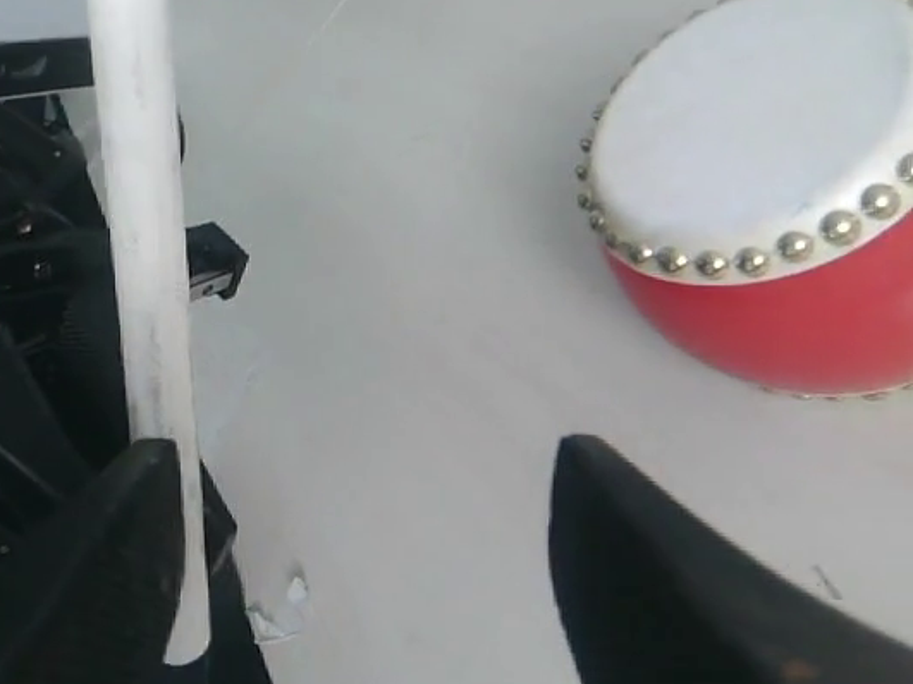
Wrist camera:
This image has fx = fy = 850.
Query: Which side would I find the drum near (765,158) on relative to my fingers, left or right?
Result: Right, no doubt.
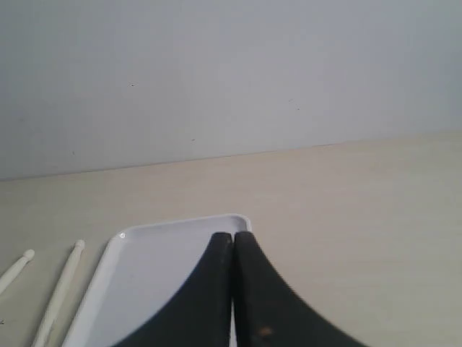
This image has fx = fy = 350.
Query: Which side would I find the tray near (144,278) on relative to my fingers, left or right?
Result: Left, no doubt.
